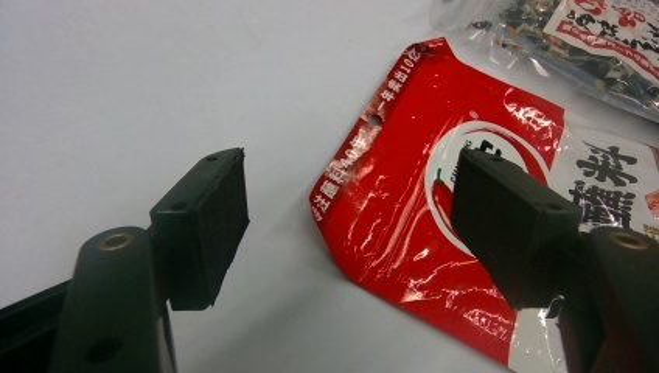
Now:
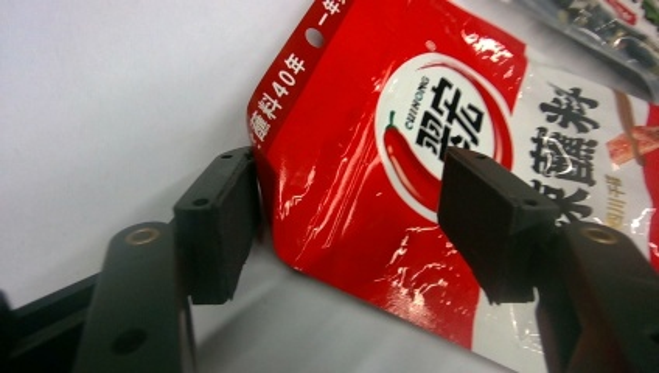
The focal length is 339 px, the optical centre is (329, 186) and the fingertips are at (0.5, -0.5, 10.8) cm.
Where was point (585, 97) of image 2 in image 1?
[623, 154]
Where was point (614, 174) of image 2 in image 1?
[653, 224]
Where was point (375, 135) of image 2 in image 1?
[424, 188]
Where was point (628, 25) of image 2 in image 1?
out of view
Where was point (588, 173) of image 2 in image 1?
[626, 222]
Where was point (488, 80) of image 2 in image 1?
[527, 141]
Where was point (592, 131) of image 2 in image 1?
[630, 185]
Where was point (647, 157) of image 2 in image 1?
out of view
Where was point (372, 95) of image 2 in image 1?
[422, 157]
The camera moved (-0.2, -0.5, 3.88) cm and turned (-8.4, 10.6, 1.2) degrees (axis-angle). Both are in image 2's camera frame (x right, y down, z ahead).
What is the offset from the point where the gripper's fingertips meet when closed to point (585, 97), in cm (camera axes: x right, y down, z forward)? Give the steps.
In image 1: (623, 154)
Lens distortion: small
With the camera's turn undone = (623, 154) rotated by (8.4, -10.6, -1.2) degrees = (532, 105)
Disparity in x = 532 − 585 = -53 px
Pixels from centre = 532 − 329 = 203 px
Depth = (focal length × move right − pixels from centre × move ahead) / disparity = (339 × (-0.2) − 203 × 3.88) / (-53) = (-67.8 − 787.64) / (-53) = -855.44 / (-53) = 16.1 cm
Right of the camera ≈ 12.3 cm
Down from the camera ≈ -4.3 cm
Offset = (right, down, depth) − fingertips = (12.3, -4.3, 16.1) − (0.5, -0.5, 10.8) = (11.8, -3.8, 5.3) cm
Is that point where the fingertips would close? no
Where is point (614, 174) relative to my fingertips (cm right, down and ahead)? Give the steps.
In image 1: (653, 224)
Lens distortion: small
With the camera's turn undone = (653, 224) rotated by (8.4, -10.6, -1.2) degrees = (549, 167)
Disparity in x = 549 − 614 = -65 px
Pixels from centre = 549 − 329 = 220 px
Depth = (focal length × move right − pixels from centre × move ahead) / disparity = (339 × (-0.2) − 220 × 3.88) / (-65) = (-67.8 − 853.6) / (-65) = -921.4 / (-65) = 14.2 cm
Right of the camera ≈ 12.1 cm
Down from the camera ≈ -0.5 cm
Offset = (right, down, depth) − fingertips = (12.1, -0.5, 14.2) − (0.5, -0.5, 10.8) = (11.6, 0.0, 3.4) cm
Is that point where the fingertips would close? no
